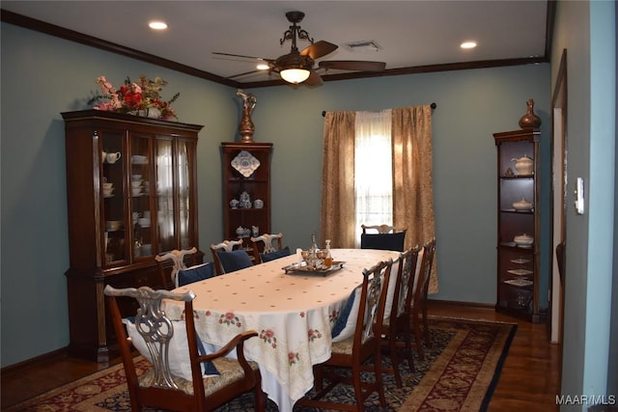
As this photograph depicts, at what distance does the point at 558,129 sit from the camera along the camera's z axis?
4.34 metres

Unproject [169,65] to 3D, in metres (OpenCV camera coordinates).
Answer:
(-1.52, -1.53, 5.62)

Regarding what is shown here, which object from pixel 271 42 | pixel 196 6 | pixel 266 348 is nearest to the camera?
pixel 266 348

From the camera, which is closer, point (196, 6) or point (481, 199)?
point (196, 6)

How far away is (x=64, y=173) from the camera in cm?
443

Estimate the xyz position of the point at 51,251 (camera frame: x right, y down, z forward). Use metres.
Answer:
(-2.15, 0.38, 4.32)

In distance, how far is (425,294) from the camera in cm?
423

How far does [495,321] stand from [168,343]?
3.86 m

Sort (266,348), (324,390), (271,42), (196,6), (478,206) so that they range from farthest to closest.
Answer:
1. (478,206)
2. (271,42)
3. (196,6)
4. (324,390)
5. (266,348)

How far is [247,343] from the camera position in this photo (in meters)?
2.72

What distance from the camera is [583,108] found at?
6.29 ft

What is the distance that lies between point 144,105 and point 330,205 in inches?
103

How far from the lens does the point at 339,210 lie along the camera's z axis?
6375 mm

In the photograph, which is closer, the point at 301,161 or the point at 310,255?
the point at 310,255

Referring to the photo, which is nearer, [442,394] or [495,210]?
[442,394]

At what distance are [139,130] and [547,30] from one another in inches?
145

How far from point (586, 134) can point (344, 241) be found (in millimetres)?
4581

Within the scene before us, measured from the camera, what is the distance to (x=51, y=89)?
14.2 ft

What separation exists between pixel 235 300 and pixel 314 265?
0.96 meters

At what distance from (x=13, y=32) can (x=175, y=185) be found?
1.87m

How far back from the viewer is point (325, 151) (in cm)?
642

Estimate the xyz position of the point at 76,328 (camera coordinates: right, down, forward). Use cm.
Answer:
(-196, 104, 438)

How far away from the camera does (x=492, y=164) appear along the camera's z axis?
5.74m
